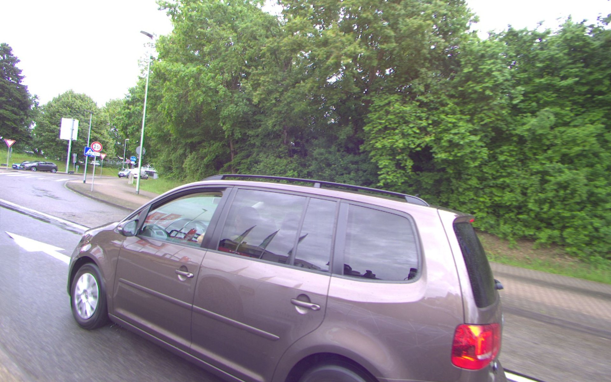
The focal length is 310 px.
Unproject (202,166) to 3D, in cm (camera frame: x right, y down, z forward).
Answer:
(-836, -259, 2522)

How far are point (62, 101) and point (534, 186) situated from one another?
72381mm

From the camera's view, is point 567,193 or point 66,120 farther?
point 66,120

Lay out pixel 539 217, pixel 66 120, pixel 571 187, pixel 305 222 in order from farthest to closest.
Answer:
pixel 66 120
pixel 539 217
pixel 571 187
pixel 305 222

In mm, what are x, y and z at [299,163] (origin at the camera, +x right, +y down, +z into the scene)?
(-457, -2257, 20158)

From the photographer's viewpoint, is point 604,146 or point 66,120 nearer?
point 604,146

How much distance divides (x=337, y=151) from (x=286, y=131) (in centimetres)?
536

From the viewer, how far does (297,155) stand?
22.5m

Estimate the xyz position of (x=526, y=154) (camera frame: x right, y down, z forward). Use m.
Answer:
(8.59, -1.71, 12.27)

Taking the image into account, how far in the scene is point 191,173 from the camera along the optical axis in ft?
83.6

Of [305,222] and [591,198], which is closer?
[305,222]

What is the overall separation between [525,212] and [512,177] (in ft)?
4.60

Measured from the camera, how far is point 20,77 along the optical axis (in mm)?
57354

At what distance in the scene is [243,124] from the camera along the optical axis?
21.8 meters

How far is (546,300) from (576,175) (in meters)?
6.90

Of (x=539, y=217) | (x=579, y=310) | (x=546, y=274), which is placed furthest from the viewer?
(x=539, y=217)

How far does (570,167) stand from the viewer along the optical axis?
11695 mm

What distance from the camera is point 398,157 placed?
42.1 feet

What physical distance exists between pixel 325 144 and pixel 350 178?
2.22 metres

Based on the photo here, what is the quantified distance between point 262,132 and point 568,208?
50.9ft

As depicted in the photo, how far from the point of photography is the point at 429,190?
571 inches

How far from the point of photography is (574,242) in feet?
37.1

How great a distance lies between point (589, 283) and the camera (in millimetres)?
9048
